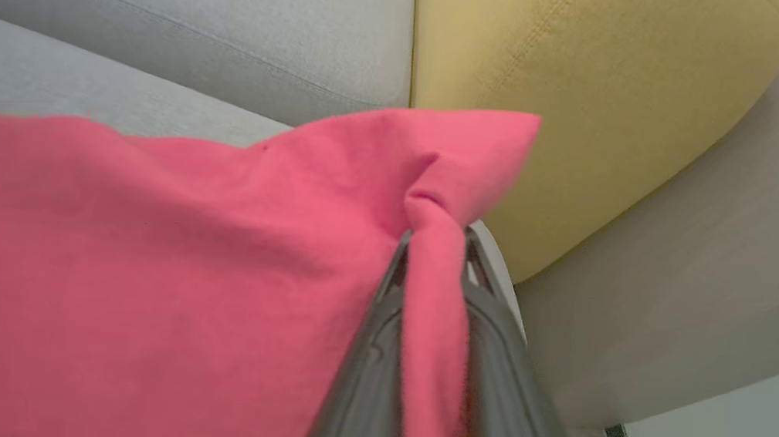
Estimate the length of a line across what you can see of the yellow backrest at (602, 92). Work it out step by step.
Real span ≈ 42.6 cm
Edges: (411, 92), (763, 92)
Span in the image = 763 − 411 = 352 px
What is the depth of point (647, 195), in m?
0.526
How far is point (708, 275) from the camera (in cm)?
44.7
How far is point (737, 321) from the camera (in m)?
0.411
